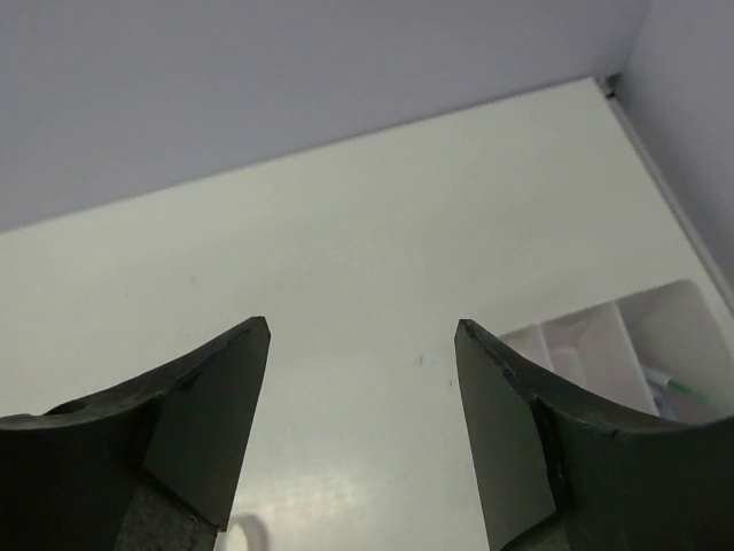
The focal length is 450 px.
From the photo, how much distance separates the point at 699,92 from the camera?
0.432 metres

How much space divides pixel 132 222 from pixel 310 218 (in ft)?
0.779

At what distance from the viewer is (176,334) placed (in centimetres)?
49.0

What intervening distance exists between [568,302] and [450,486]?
0.204 meters

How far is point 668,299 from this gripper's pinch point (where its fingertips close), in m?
0.266

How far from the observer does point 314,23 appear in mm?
424

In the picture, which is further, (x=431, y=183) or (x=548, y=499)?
(x=431, y=183)

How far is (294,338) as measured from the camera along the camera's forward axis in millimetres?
466

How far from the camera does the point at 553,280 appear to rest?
1.468 ft

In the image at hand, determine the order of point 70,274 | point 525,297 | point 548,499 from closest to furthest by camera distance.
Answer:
1. point 548,499
2. point 525,297
3. point 70,274

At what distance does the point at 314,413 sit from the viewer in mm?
430

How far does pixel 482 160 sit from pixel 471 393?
1.447ft

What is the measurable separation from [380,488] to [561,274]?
266 mm

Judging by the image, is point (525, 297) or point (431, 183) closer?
point (525, 297)

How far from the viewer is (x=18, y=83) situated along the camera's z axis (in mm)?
414

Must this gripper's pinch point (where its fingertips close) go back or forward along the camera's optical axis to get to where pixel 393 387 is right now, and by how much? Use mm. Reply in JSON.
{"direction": "forward", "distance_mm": 279}

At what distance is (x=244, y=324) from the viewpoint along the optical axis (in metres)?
0.138

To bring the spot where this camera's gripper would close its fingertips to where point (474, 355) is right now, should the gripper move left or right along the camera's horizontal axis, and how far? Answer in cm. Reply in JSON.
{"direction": "right", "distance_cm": 3.2}

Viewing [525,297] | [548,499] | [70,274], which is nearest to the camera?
[548,499]

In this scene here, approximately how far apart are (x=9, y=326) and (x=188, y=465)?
1.957 ft

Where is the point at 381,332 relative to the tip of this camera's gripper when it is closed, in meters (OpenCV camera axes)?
(0.010, 0.041, 0.305)

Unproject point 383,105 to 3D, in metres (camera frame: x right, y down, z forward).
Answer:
(0.008, -0.197, 0.530)

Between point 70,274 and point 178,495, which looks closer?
point 178,495

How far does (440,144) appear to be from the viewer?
542mm

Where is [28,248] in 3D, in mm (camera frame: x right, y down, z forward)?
(-453, -31, 578)

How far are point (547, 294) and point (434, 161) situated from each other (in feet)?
0.670

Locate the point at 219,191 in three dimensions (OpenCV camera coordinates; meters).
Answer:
(-0.199, -0.102, 0.567)
